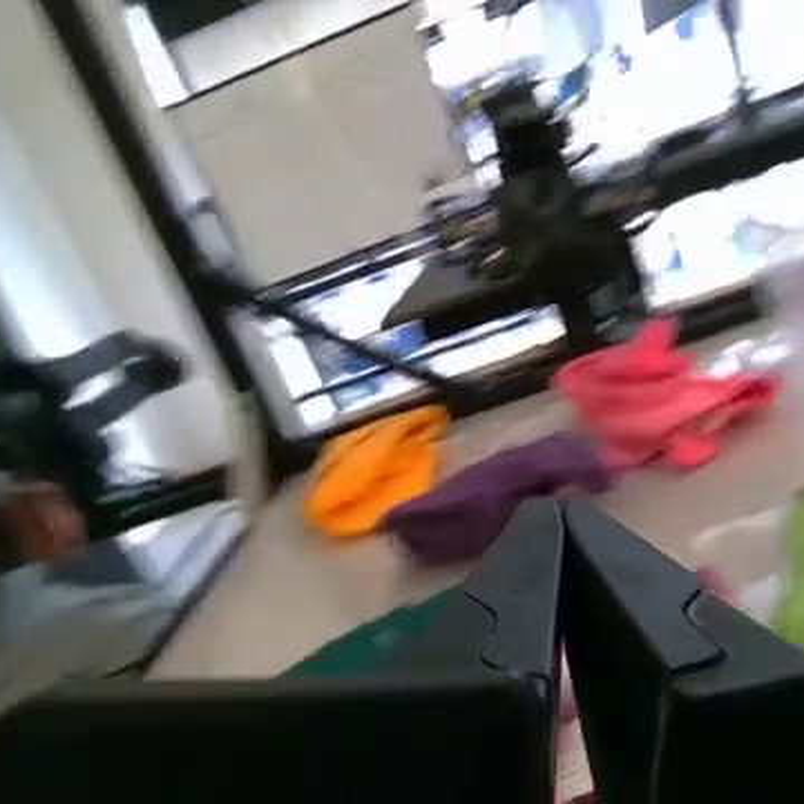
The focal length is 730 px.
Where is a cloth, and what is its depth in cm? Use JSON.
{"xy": [376, 472], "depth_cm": 62.8}
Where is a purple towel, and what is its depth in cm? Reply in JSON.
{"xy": [450, 521], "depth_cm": 46.6}
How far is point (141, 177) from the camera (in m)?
0.666
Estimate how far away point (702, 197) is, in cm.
103.7
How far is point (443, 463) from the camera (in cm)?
66.4
